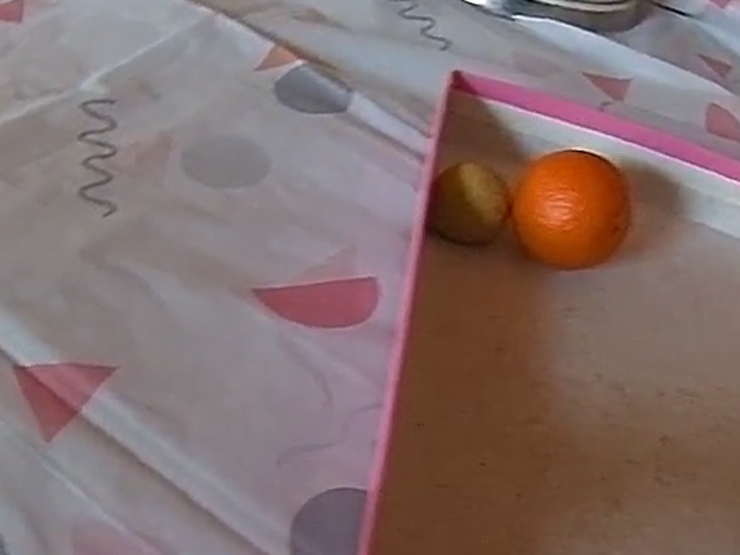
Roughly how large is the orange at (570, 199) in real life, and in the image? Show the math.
Real size ~ 3.7 cm
Edge pixels: (570, 149), (570, 268)
Size in the image = 268 - 149 = 119 px
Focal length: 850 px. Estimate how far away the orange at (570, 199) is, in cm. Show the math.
Depth = focal length * real size / size in the image = 850 * 3.7 / 119 = 26.4 cm
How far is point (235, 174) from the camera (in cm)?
27.4
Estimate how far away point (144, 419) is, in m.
0.202
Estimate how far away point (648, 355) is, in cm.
24.9
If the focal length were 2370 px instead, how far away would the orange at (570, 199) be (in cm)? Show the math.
Depth = focal length * real size / size in the image = 2370 * 3.7 / 119 = 73.7 cm
